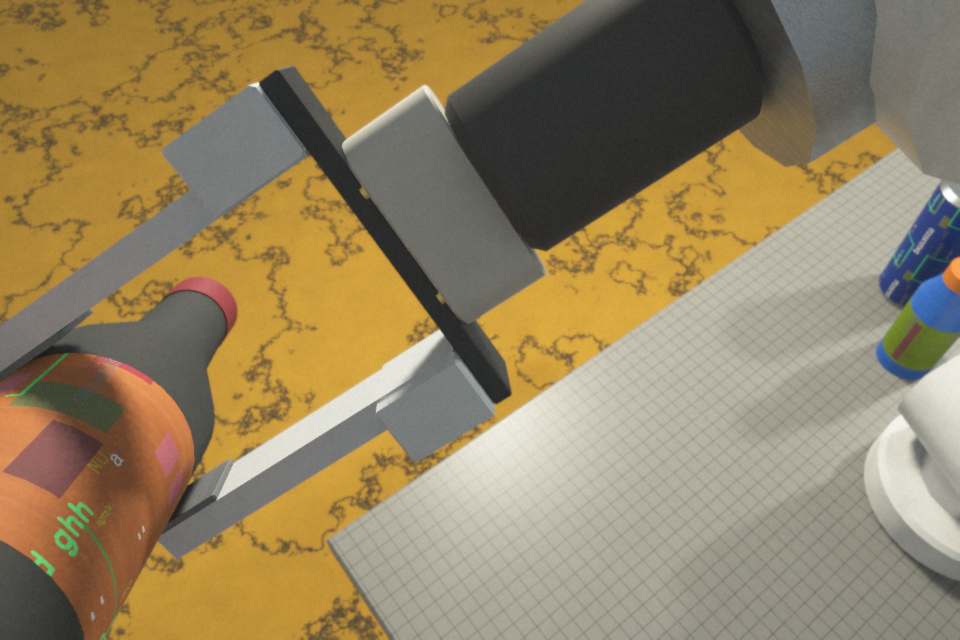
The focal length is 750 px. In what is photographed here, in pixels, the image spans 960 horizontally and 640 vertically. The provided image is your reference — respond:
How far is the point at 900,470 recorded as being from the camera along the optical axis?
578 mm

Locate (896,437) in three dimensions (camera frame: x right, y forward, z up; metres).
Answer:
(0.331, 0.595, -0.093)

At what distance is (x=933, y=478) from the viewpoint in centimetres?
56.0

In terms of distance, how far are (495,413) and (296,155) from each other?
1257 millimetres

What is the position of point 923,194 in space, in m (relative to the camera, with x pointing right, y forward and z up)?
(0.481, 0.812, 0.136)

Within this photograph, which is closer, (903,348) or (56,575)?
(56,575)

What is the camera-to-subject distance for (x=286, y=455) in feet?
0.709

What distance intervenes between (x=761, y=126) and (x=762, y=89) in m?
0.024

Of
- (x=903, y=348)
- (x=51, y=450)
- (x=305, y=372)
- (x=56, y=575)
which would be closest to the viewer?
(x=56, y=575)

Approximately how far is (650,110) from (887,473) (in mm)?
517

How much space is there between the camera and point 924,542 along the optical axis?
1.806ft

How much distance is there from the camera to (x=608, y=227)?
1.708 metres

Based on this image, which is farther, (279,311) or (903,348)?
(279,311)

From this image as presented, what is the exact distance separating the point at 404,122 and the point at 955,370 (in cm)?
49.0

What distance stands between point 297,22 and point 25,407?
227.9 cm

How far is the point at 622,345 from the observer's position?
0.694m

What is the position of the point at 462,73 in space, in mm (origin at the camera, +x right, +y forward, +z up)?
(-48, 2067, 681)

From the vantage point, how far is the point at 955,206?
61.9 cm

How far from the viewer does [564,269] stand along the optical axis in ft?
5.355

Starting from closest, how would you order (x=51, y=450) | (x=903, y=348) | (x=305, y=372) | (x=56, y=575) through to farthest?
(x=56, y=575) < (x=51, y=450) < (x=903, y=348) < (x=305, y=372)

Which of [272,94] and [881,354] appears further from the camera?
[881,354]

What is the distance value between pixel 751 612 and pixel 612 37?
0.499 m

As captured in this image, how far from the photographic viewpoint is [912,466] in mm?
580
